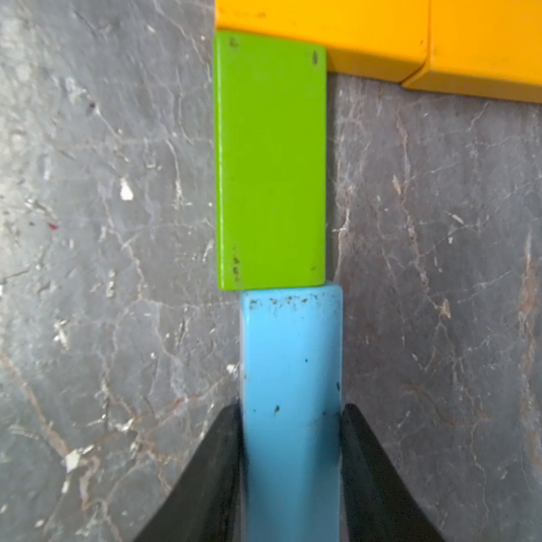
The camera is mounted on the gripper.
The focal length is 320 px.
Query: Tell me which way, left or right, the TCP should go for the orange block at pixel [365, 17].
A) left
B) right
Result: B) right
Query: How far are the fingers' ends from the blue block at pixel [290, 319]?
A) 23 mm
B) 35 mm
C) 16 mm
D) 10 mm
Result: B) 35 mm
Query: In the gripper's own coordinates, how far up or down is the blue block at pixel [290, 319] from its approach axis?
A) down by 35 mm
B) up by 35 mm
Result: B) up by 35 mm
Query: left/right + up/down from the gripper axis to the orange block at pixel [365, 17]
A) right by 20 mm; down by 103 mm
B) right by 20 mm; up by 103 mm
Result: B) right by 20 mm; up by 103 mm
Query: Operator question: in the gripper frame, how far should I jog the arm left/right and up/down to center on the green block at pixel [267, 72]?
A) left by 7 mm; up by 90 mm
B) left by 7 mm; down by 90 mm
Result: A) left by 7 mm; up by 90 mm
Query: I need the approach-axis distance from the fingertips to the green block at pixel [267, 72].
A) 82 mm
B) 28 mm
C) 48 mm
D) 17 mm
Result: B) 28 mm
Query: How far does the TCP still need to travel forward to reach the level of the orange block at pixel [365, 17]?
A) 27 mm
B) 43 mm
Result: B) 43 mm
